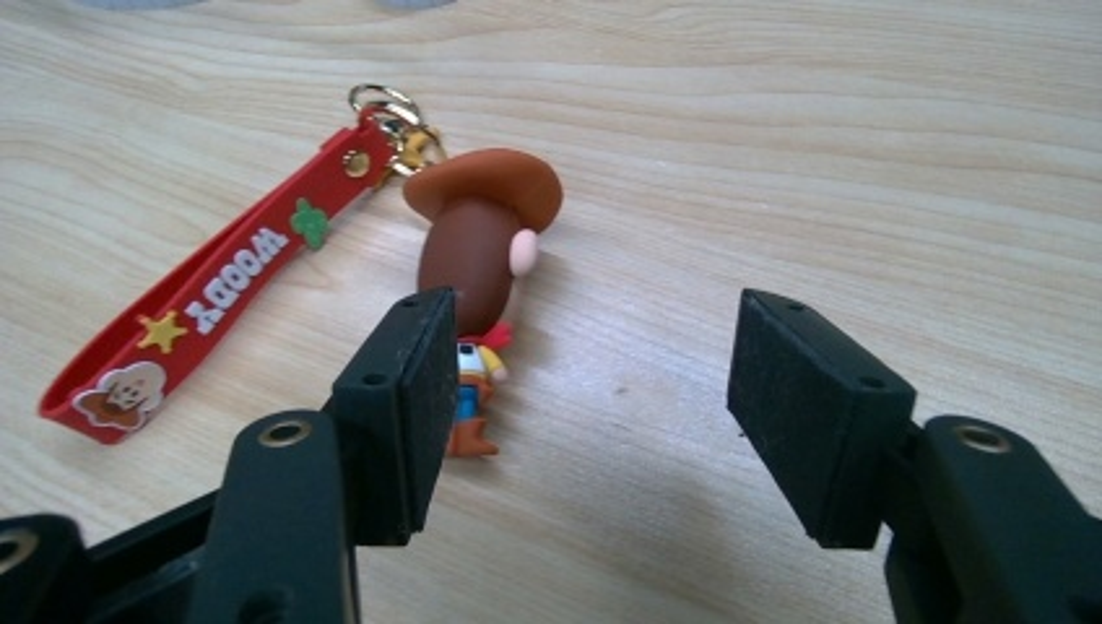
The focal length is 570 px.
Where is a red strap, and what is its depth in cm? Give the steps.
Location: (107, 391)
Endpoints: (74, 427), (375, 126)
Apparent size = √((375 − 74)² + (427 − 126)²) = 426 px
True size ≈ 10.5 cm
Distance from the camera = focal length × true size ÷ apparent size = 570 × 10.5 ÷ 426 = 14.0 cm
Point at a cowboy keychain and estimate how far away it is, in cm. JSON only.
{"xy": [136, 362], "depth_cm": 13.1}
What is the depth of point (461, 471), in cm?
12.6
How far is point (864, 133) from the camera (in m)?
0.174
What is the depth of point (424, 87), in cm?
20.3
